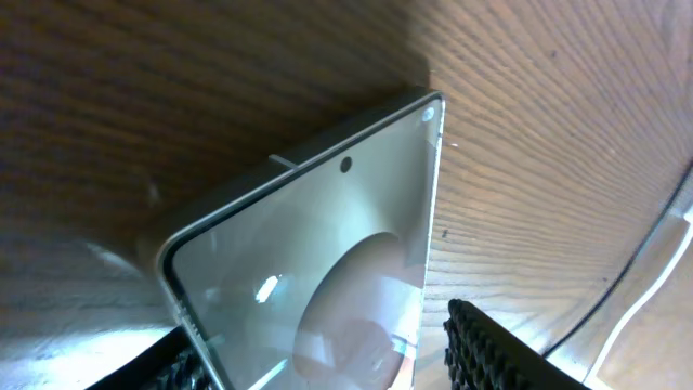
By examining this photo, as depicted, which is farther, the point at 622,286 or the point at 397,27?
the point at 622,286

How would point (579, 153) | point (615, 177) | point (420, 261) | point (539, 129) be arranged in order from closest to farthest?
point (420, 261)
point (539, 129)
point (579, 153)
point (615, 177)

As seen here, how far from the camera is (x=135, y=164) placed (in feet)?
0.220

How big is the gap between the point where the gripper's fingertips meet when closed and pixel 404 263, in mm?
27

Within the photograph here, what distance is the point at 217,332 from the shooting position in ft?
0.232

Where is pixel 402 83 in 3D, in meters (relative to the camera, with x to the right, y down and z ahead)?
(0.014, -0.030, 0.094)

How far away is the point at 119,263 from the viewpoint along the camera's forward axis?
0.243 feet

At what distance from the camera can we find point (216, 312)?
2.71 inches

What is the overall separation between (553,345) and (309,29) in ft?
1.415

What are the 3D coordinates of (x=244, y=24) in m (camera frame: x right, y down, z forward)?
(-0.020, -0.032, 0.066)

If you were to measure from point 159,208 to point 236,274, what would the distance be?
2.2 cm

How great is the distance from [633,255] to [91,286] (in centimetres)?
49.3

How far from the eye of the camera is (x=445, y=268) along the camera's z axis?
6.19 inches

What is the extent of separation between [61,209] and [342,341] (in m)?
0.076

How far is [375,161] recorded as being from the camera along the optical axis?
8.3 centimetres

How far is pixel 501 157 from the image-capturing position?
140 millimetres

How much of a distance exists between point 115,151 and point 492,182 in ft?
0.426

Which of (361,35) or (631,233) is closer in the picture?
(361,35)

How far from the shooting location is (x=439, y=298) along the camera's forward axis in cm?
16.8

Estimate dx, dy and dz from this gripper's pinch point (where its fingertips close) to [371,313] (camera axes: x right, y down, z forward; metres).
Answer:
(0.008, 0.003, 0.014)

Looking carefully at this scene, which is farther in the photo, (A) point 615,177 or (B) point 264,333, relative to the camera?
(A) point 615,177

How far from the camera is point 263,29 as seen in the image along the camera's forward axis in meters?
0.069

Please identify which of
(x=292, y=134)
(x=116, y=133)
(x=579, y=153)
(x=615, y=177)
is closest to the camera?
(x=116, y=133)

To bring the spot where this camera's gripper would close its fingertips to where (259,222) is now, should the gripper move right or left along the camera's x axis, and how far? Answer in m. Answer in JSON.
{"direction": "left", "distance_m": 0.016}

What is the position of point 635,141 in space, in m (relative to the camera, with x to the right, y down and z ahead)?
(0.180, -0.034, 0.219)

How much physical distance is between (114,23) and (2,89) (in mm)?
19

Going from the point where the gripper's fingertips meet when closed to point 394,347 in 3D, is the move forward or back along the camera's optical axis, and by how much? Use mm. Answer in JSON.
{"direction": "forward", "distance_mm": 36}
